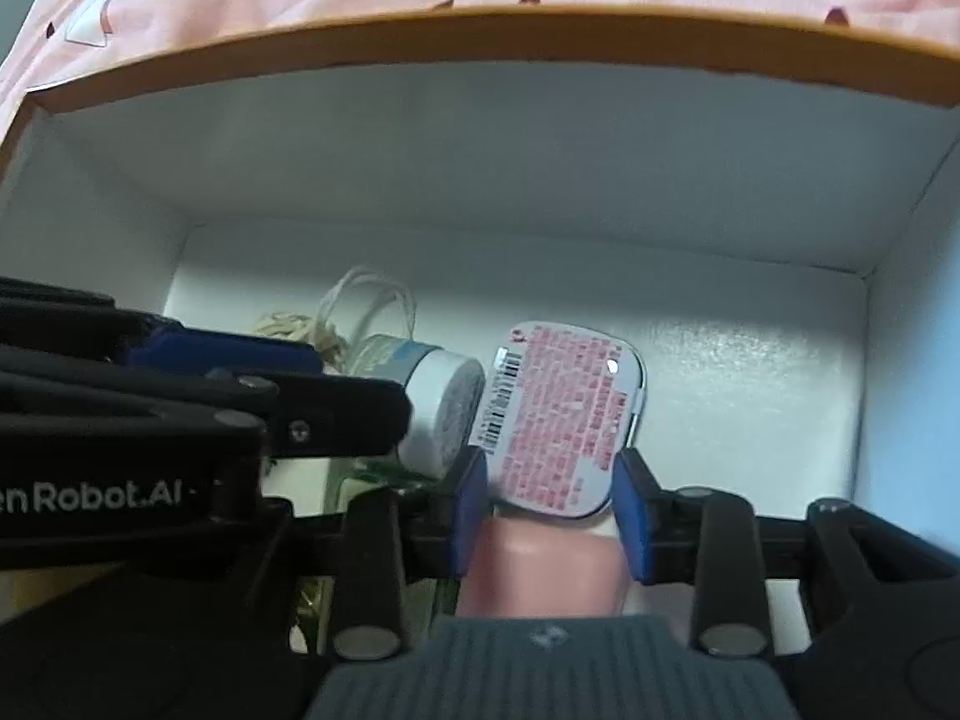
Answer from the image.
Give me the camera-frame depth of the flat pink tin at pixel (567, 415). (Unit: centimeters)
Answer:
17.1 cm, roughly.
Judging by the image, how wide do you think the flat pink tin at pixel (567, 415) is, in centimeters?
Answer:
4.4 cm wide.
